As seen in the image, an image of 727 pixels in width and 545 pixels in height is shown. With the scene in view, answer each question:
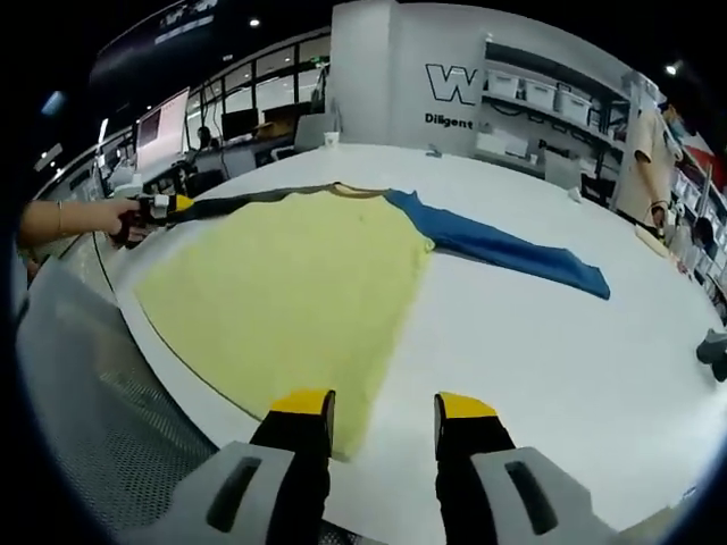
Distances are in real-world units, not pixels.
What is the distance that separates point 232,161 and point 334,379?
8.631 feet

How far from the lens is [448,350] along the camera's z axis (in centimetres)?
18.7

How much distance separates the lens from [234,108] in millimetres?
3167

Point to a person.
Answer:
(648,148)

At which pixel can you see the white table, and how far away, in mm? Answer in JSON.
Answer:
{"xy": [546, 365], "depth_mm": 168}

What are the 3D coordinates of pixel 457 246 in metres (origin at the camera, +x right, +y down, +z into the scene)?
(0.105, -0.049, 0.300)

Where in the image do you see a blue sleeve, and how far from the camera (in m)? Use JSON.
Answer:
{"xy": [500, 250], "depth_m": 0.301}

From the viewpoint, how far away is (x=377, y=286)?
24.4cm

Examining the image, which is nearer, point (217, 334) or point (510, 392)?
point (510, 392)

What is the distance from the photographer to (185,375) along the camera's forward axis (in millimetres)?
149

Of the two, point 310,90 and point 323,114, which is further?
point 310,90

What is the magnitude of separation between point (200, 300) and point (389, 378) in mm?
222

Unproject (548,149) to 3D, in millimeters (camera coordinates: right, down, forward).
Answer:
(1847, -1459, 1791)

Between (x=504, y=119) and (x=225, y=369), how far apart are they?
9.452 feet

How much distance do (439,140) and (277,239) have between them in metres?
2.647

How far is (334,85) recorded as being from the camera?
195.7 centimetres

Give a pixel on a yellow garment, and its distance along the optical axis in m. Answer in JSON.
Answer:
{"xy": [285, 296], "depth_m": 0.229}

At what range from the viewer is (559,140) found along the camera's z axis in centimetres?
166.0

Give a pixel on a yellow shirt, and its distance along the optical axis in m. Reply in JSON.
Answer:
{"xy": [245, 201], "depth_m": 0.401}

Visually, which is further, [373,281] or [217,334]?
[373,281]

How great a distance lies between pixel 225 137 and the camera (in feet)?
6.763

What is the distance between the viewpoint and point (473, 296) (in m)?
0.236
